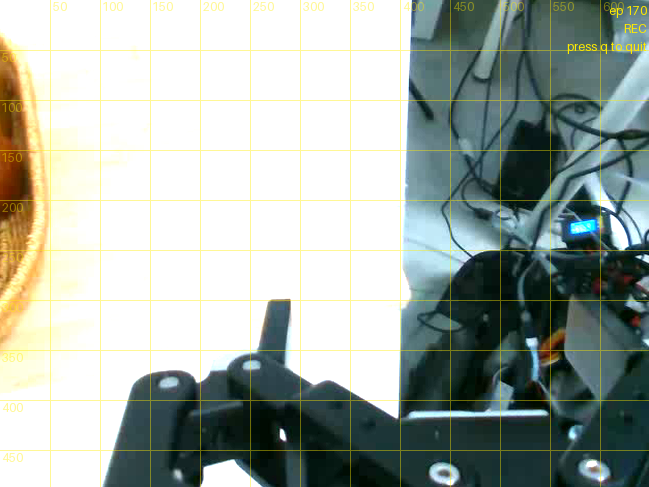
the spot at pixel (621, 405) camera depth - 111 mm
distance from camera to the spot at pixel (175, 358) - 488 mm
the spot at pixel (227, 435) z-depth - 131 mm
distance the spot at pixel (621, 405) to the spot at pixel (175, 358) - 417 mm
